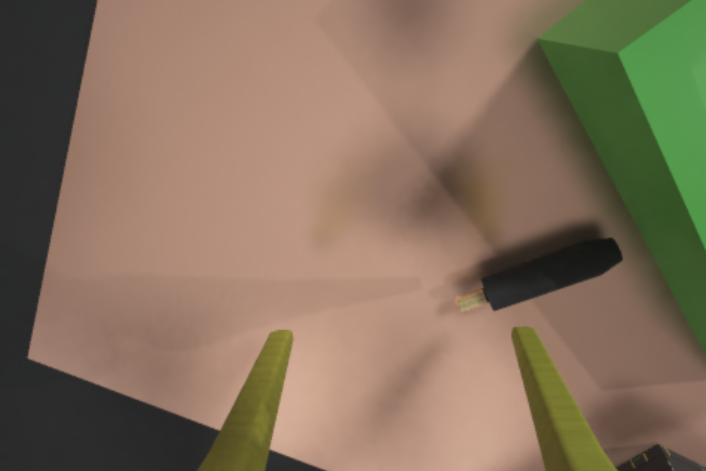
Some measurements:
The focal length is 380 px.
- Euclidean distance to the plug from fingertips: 0.05 m.
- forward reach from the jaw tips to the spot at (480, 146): 0.03 m.
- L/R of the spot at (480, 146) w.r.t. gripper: Right.
